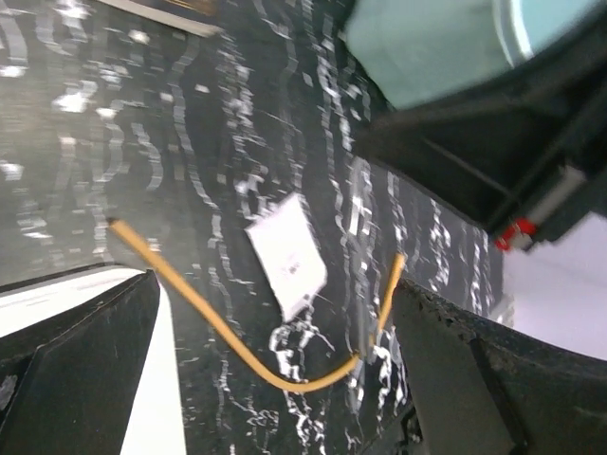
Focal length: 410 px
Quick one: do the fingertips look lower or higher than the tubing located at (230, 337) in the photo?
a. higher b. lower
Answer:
a
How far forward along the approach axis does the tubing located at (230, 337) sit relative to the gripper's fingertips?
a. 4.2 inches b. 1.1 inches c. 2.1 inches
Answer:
c
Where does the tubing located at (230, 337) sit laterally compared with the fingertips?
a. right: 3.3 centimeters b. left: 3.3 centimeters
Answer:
b
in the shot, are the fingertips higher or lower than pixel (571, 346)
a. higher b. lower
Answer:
a
